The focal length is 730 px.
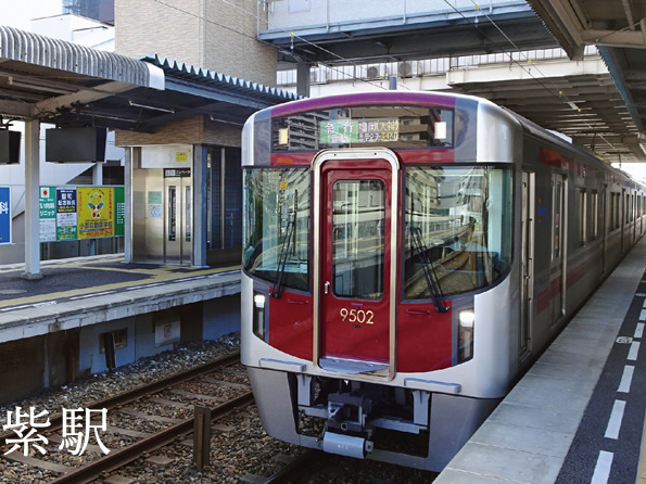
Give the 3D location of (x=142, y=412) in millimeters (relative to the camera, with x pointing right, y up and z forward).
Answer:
(-2099, -1991, 8458)

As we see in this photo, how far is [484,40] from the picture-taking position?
64.9 ft

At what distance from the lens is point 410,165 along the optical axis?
5.78 metres

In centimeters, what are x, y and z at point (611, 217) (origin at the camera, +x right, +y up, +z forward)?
(563, 48, 1461)

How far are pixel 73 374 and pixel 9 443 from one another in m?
2.72

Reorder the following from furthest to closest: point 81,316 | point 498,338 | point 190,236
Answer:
point 190,236 → point 81,316 → point 498,338

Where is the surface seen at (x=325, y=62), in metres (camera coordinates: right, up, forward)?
(0.06, 5.59, 22.86)

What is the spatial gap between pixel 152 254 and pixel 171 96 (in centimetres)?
426

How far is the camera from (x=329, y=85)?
2695cm

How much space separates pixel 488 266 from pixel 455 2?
1502 centimetres

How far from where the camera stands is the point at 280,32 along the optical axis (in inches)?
816

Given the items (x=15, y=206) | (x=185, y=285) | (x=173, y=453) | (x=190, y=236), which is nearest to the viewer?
(x=173, y=453)

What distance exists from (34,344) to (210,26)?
12539 millimetres

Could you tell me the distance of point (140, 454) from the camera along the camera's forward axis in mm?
7084

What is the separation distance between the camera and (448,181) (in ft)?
18.7

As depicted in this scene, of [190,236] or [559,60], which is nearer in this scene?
[190,236]

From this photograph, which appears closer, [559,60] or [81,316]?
[81,316]

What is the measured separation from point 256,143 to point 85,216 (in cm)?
1111

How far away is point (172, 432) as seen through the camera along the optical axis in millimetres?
7606

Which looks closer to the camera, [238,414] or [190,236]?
[238,414]

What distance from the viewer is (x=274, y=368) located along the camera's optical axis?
20.3ft

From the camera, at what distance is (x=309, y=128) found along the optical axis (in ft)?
20.3

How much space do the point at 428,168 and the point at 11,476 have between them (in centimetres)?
458
